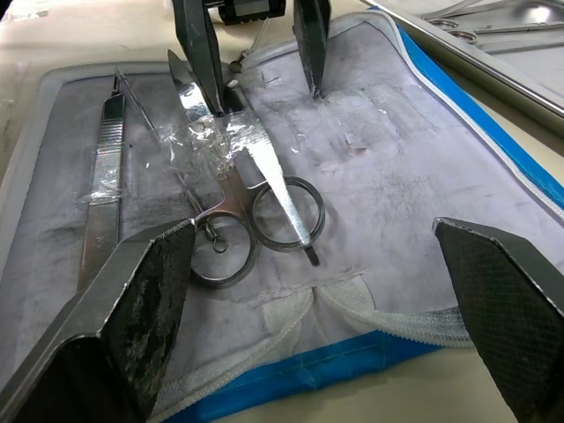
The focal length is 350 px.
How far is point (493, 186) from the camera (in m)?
0.115
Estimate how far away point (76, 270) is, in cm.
9.3
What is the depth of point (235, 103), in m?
0.139
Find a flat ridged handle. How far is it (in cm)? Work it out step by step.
Pixel: (104, 189)
Opposite edges: (91, 184), (121, 188)
Size in the image = sqrt((121 - 91)**2 + (188 - 184)**2) = 30 px
Real size ~ 1.0 cm
Distance from the camera = focal length * real size / size in the image = 350 * 1.0 / 30 = 11.7 cm
